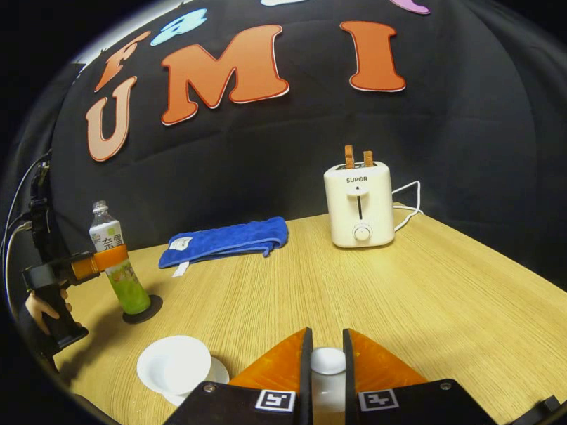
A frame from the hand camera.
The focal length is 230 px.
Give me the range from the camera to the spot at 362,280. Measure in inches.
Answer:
11.6in.
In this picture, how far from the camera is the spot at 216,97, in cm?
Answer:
53.7cm.
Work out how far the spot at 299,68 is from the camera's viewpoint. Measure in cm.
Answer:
49.9cm.
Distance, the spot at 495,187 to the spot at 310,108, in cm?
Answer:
56.9cm.
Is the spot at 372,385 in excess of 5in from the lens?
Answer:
No.
